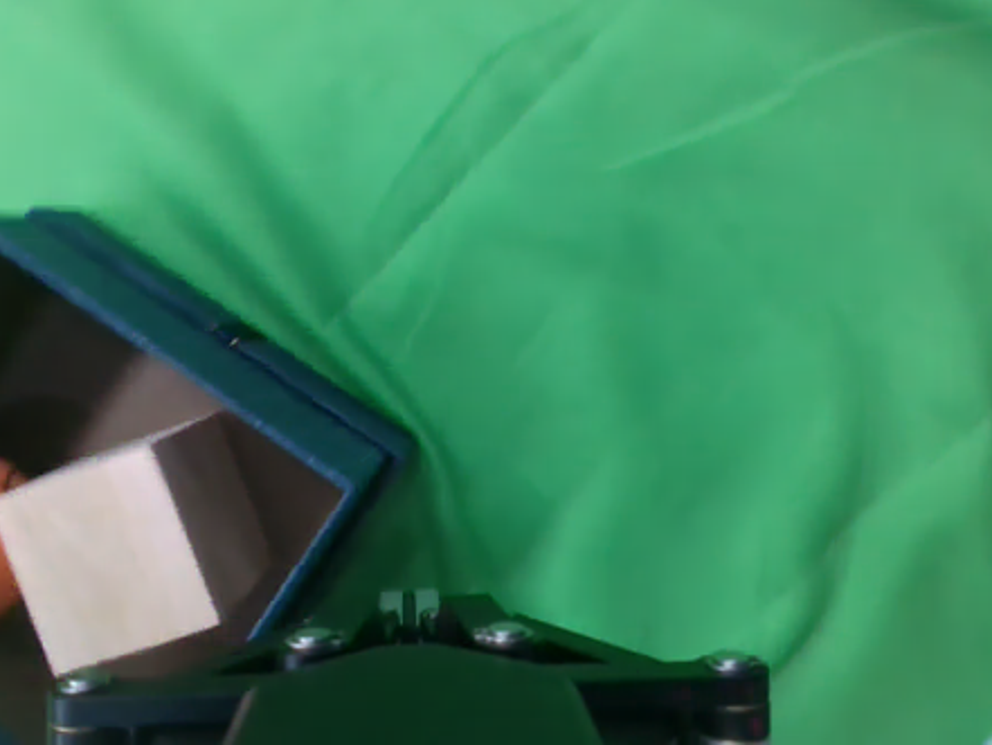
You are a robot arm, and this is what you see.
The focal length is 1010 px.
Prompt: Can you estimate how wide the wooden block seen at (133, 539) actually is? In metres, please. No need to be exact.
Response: 0.08 meters

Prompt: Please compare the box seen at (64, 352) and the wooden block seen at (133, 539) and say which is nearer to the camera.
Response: the wooden block

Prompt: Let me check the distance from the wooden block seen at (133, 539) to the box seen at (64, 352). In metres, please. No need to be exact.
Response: 0.10 meters

